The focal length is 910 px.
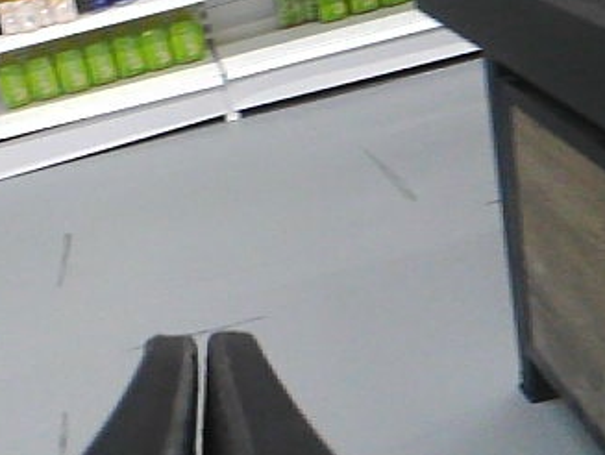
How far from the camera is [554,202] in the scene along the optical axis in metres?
1.22

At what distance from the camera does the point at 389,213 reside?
2182mm

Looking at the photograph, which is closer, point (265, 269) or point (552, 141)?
point (552, 141)

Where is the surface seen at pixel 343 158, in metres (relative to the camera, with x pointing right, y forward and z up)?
(0.108, 2.501, 0.188)

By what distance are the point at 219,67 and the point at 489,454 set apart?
1.79 m

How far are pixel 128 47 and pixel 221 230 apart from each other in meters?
0.98

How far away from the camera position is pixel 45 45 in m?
2.89

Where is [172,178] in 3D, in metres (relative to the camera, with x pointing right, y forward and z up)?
(-0.371, 2.598, 0.140)

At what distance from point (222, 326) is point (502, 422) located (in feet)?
1.99

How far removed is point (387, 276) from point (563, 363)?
623mm

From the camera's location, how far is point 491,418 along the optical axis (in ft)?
4.98

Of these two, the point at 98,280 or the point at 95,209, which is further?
the point at 95,209

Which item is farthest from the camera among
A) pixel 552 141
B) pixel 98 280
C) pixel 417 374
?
pixel 98 280

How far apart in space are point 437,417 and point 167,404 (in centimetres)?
149.2

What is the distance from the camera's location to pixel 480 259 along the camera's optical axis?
193.7 centimetres

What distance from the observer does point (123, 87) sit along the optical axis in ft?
9.62

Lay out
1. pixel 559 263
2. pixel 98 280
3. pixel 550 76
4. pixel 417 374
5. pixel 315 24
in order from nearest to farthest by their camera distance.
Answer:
1. pixel 550 76
2. pixel 559 263
3. pixel 417 374
4. pixel 98 280
5. pixel 315 24

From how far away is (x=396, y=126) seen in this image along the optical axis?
2626 mm

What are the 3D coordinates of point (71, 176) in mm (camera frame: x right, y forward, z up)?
(-707, 2741, 154)

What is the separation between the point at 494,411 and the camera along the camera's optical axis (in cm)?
153.5

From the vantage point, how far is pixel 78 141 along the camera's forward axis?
2.84m

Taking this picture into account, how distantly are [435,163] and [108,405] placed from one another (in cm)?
108.7

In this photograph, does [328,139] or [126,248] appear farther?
[328,139]
